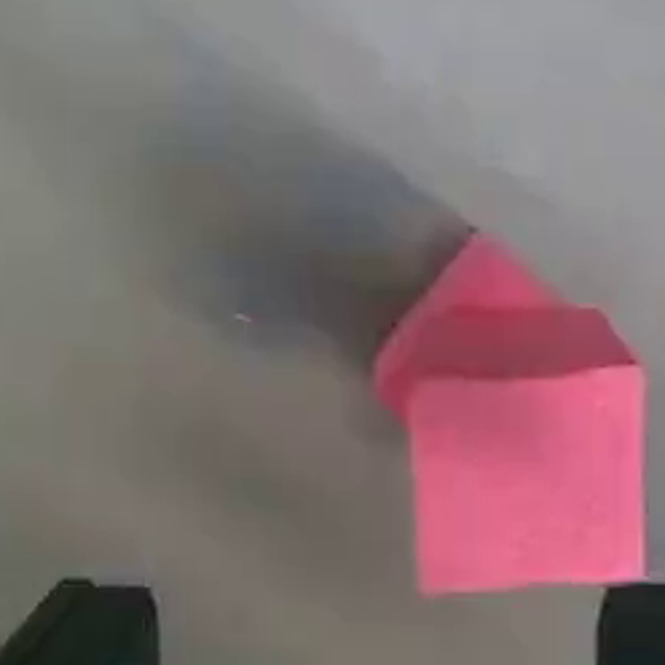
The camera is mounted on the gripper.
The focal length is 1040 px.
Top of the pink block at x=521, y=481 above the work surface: 122 mm
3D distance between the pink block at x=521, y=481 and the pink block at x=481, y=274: 116 mm
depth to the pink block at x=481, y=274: 368 mm
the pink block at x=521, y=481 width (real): 58 mm
